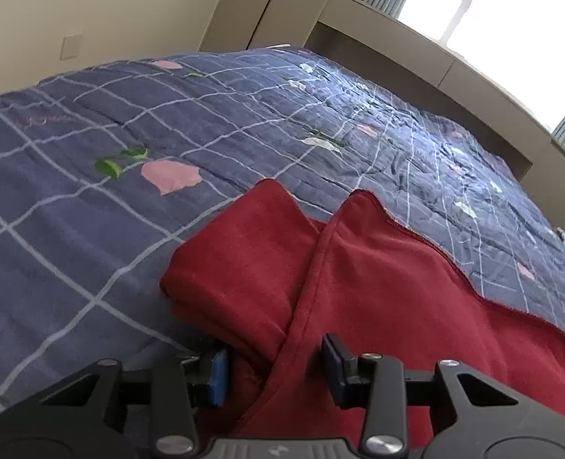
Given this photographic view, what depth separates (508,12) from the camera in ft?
5.515

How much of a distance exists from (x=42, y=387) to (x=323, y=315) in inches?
5.18

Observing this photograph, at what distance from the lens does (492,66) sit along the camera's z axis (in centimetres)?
188.1

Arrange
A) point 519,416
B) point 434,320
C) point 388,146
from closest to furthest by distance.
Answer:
point 519,416, point 434,320, point 388,146

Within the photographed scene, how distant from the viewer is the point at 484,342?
0.241m

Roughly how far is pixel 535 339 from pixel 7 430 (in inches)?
15.76

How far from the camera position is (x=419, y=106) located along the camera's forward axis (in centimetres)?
178.9

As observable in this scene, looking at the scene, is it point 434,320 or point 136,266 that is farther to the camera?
point 434,320

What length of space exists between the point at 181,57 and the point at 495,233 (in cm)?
56.9

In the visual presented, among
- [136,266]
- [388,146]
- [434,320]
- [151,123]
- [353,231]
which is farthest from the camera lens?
[388,146]

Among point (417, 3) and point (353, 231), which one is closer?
point (353, 231)

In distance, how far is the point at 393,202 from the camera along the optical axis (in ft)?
1.292

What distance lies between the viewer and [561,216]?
1605mm

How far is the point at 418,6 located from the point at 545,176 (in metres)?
1.314

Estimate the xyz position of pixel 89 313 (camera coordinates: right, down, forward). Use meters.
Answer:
(-0.085, 0.036, 0.138)

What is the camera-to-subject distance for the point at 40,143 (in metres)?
0.210

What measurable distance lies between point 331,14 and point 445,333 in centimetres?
180.3

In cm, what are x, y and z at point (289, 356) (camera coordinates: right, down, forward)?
(0.3, 5.1, 13.8)

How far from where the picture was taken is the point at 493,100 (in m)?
1.503

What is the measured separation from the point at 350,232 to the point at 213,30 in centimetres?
191.0

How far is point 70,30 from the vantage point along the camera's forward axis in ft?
3.057

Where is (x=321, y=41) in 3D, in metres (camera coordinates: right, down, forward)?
(0.223, -1.083, 1.844)

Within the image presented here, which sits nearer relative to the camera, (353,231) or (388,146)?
(353,231)
